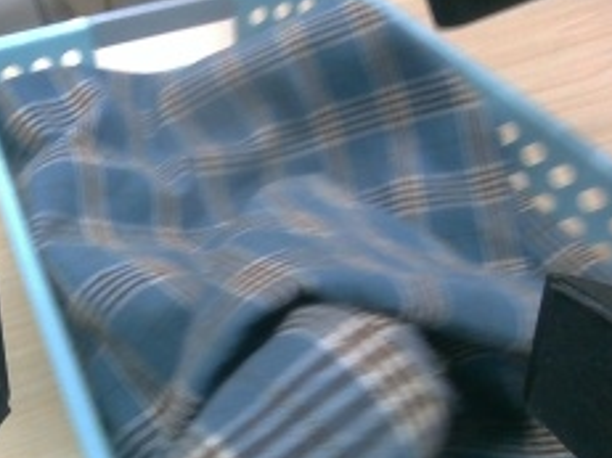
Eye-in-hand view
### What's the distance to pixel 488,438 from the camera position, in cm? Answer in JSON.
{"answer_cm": 18.1}

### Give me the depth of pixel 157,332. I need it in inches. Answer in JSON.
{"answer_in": 6.4}

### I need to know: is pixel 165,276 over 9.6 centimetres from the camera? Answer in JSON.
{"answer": true}

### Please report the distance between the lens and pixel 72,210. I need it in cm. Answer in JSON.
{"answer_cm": 21.1}

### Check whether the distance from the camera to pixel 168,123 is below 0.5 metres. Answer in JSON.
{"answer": true}

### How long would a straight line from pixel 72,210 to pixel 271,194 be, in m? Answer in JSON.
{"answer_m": 0.079}

